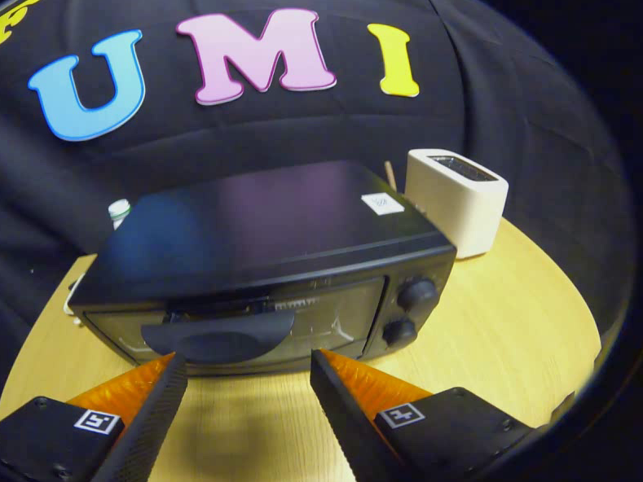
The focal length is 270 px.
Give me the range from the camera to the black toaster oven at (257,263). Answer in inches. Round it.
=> 7 inches
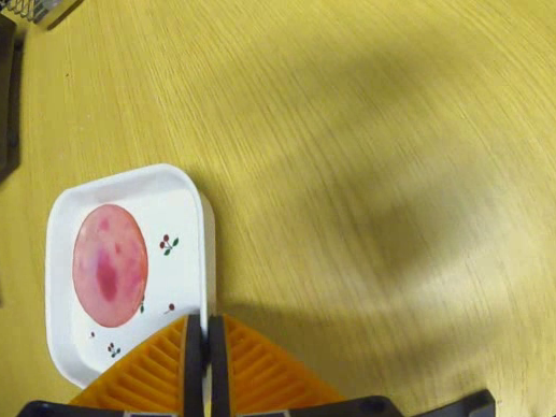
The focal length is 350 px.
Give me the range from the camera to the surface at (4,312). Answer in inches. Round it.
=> 10 inches
